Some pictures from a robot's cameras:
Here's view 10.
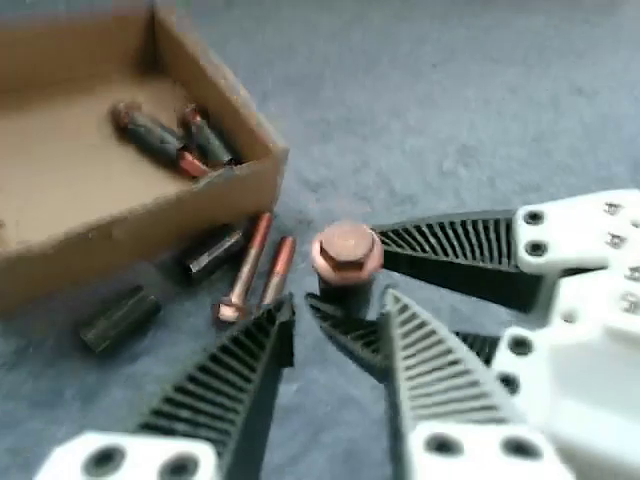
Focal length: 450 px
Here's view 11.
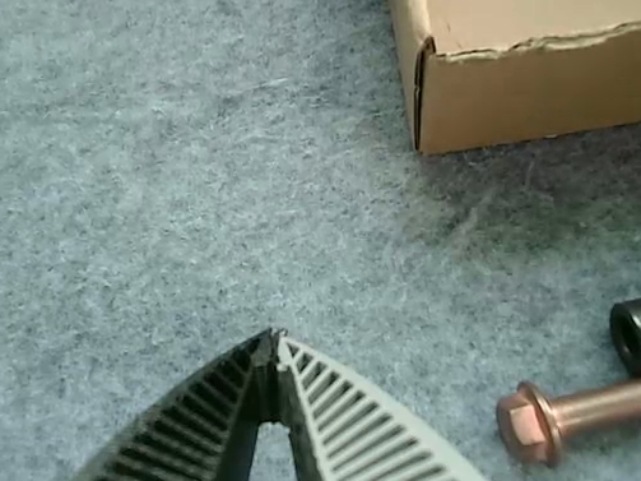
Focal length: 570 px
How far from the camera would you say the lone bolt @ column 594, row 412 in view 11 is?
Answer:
around 13.6 cm
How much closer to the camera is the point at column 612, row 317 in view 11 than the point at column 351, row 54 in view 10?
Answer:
22.0 cm
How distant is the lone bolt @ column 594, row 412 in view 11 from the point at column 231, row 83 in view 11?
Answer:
around 14.9 cm
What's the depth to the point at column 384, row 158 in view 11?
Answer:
around 18.1 cm
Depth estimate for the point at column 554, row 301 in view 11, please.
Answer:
around 15.7 cm
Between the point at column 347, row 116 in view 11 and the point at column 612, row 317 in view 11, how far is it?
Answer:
around 9.7 cm
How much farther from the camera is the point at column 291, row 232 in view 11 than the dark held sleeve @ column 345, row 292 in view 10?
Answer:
4.5 cm
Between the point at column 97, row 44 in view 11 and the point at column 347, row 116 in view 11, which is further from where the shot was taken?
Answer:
the point at column 97, row 44 in view 11
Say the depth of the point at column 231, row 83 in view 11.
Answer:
around 20.1 cm
